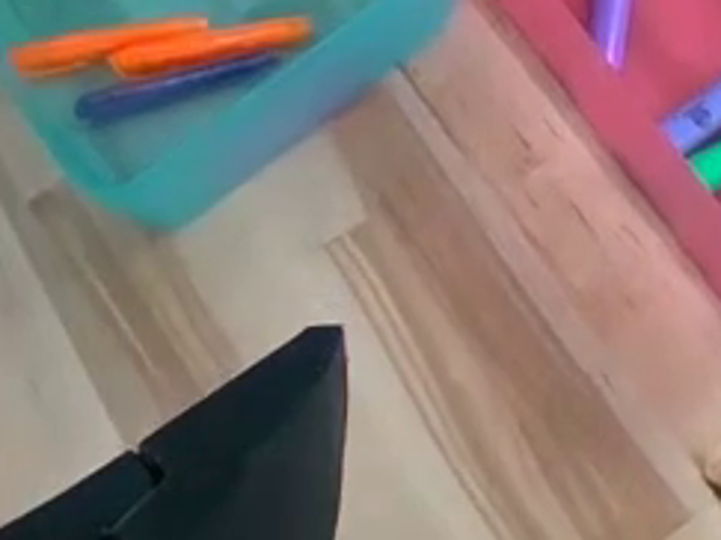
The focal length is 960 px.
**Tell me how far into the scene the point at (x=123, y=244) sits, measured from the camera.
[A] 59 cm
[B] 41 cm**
[B] 41 cm

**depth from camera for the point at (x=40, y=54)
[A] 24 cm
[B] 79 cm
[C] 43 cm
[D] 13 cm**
[C] 43 cm

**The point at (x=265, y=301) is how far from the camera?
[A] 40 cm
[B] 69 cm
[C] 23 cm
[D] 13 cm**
[A] 40 cm

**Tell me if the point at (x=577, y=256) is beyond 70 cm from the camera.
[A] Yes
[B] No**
[B] No

